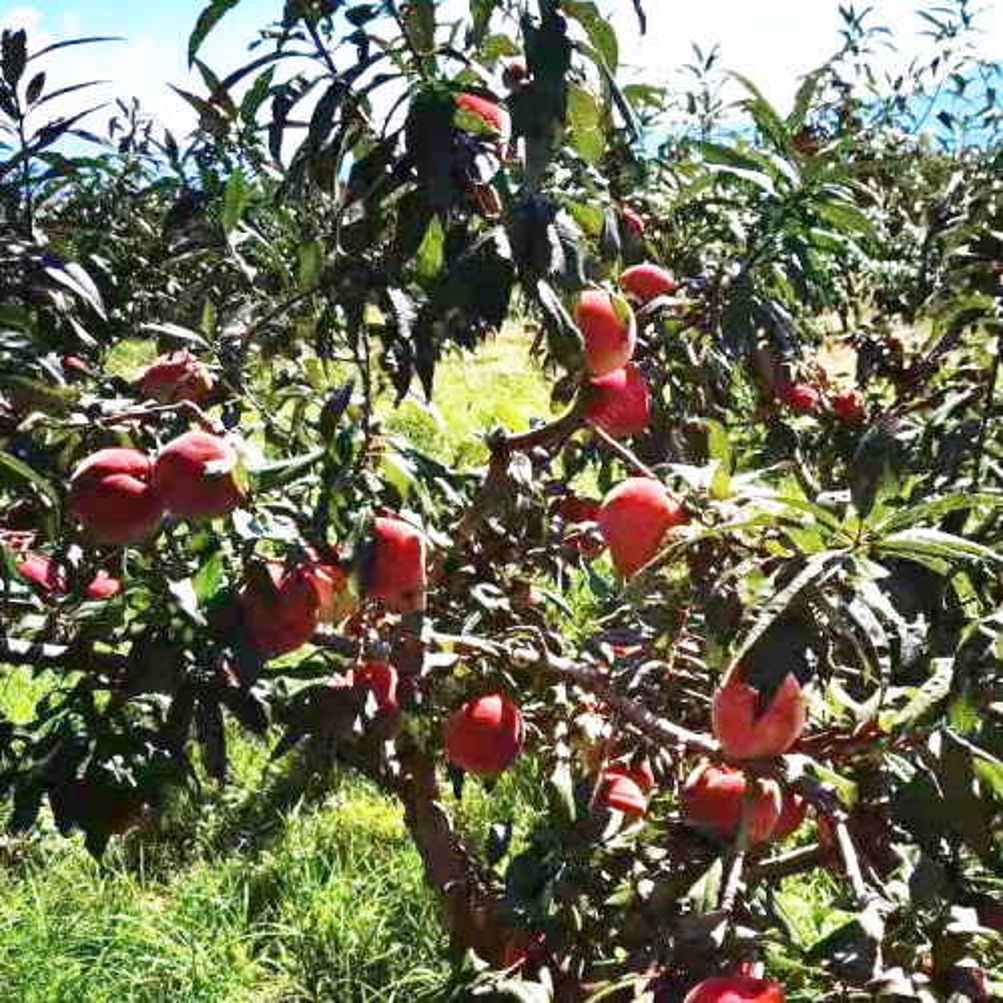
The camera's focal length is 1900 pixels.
**Question:** Would a ruler show the thin twig seen at x=620, y=703 as wider than 4 centimeters? (Y/N)
**Answer:** N

**Question:** Report the longest visible dimension of the red peach seen at x=636, y=522. Give it in cm.
**Answer:** 8

**Question:** Find the distance between the thin twig seen at x=620, y=703 and the red peach seen at x=636, y=522. Give it in cm.
**Answer:** 19

